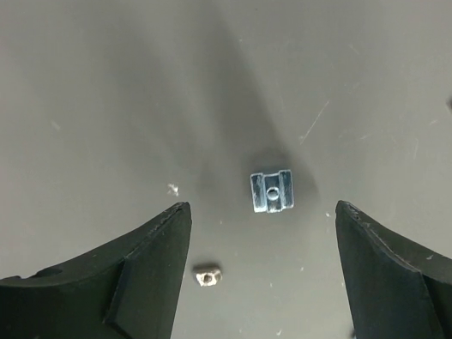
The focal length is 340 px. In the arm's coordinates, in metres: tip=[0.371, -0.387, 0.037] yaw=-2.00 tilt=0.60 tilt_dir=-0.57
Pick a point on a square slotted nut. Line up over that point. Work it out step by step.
Square slotted nut: pixel (272, 193)
Going straight down, the gripper lands at: (259, 198)
Gap right in the picture: about 0.006 m
Gap up in the picture: about 0.003 m
Picture right, in the arm's axes = (cos(yaw), sin(yaw)) = (cos(-2.00), sin(-2.00)) = (-0.416, -0.909)
Picture up, in the arm's axes = (-sin(yaw), cos(yaw)) = (0.909, -0.416)
Move = gap right * picture right + gap up * picture up = 0.006 * (-0.416, -0.909) + 0.003 * (0.909, -0.416) = (0.000, -0.007) m
Goal = tip + move = (0.371, -0.387) + (0.000, -0.007) = (0.371, -0.394) m
Length of the move = sqrt(0.000^2 + (-0.007)^2) = 0.007 m
Lined up before moving (within 0.02 m)? 0.007 < 0.02, so yes
